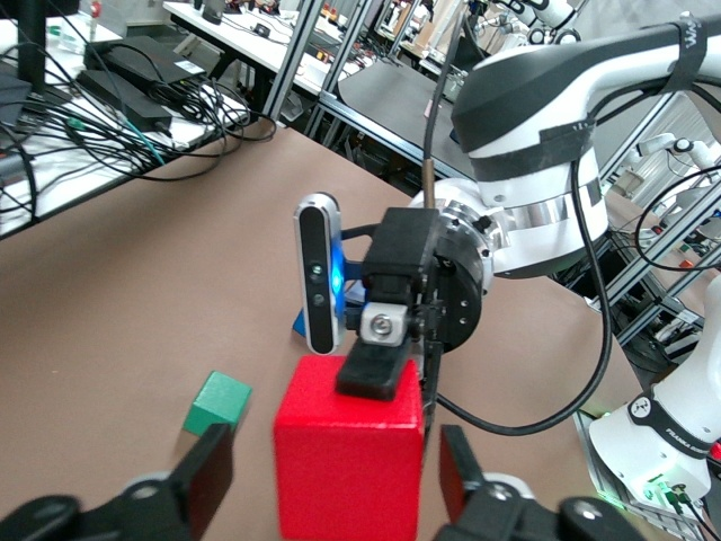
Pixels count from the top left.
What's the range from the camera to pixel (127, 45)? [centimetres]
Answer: 105.7 centimetres
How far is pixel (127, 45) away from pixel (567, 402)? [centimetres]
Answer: 131.1 centimetres
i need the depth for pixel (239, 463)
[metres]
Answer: 0.483 metres
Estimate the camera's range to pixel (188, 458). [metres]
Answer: 0.128 metres
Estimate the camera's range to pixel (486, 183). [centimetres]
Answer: 39.3 centimetres
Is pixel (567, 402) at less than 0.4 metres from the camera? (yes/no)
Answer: no
